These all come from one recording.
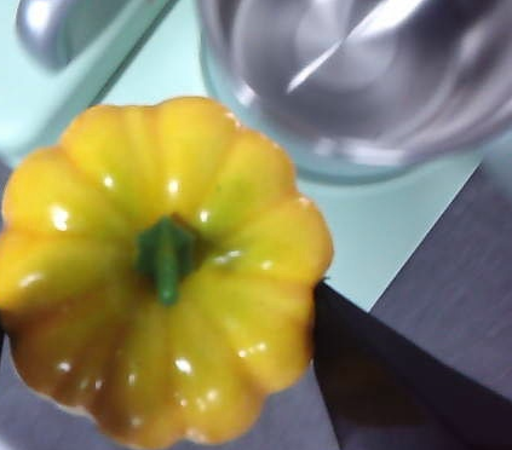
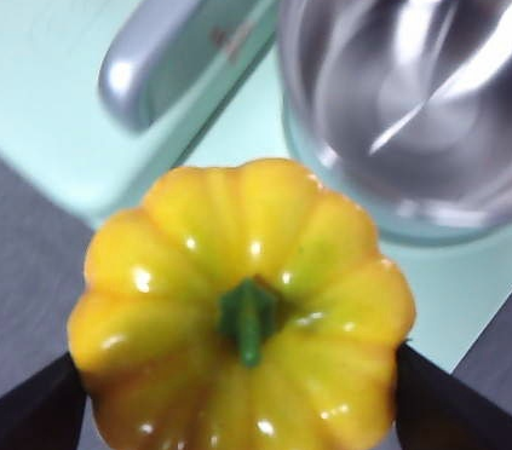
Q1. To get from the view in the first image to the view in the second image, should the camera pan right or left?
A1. left

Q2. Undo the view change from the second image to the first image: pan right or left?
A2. left

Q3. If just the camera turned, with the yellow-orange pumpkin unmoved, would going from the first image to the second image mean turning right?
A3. no

